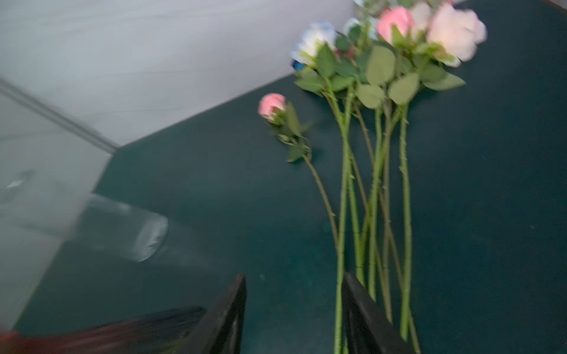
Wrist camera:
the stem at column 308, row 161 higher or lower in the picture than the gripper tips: Higher.
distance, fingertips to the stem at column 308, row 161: 24.8 cm.
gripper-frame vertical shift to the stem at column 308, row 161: 4.8 cm down.
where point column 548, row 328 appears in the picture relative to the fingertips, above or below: Below.
